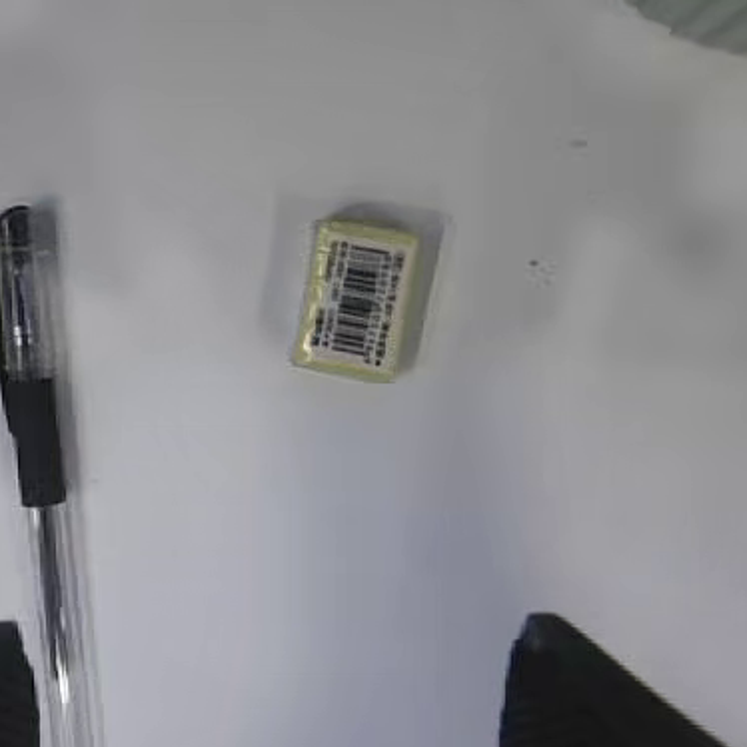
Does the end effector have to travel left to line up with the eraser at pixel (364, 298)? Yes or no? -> No.
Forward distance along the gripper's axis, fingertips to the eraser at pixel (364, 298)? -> ~3.8 in.
